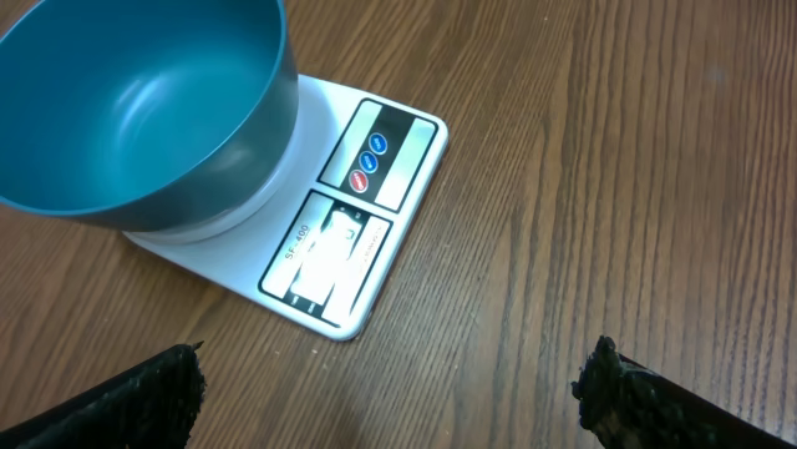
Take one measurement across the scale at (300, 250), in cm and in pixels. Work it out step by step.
Physical span ≈ 15.0 cm
Edges: (238, 293), (335, 84)
Span in the image = √((335 − 238)² + (293 − 84)²) = 230 px
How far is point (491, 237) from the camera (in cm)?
24.4
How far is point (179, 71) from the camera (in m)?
0.275
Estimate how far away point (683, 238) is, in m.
0.229
